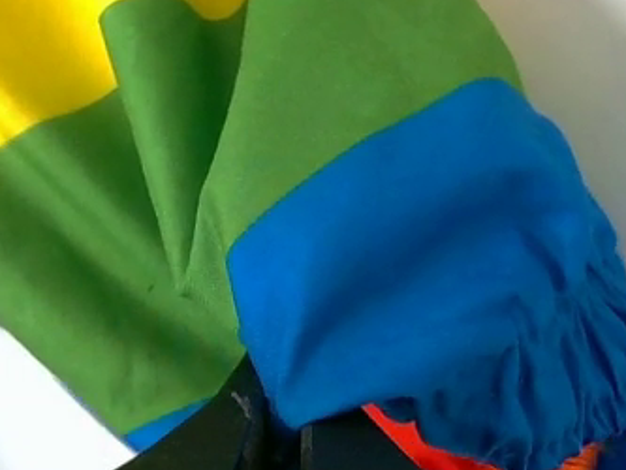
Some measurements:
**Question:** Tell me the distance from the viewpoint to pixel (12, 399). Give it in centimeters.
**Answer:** It's 47.2 centimeters away.

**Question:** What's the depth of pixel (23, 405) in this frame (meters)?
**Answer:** I'd say 0.464 meters.

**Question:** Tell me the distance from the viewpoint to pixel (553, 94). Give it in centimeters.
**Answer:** Somewhere near 27.6 centimeters.

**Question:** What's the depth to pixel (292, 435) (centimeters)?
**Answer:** Roughly 9.8 centimeters.

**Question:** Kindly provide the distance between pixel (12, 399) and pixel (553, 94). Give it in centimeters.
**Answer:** Roughly 37.9 centimeters in a straight line.

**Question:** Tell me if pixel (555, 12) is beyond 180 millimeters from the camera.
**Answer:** yes

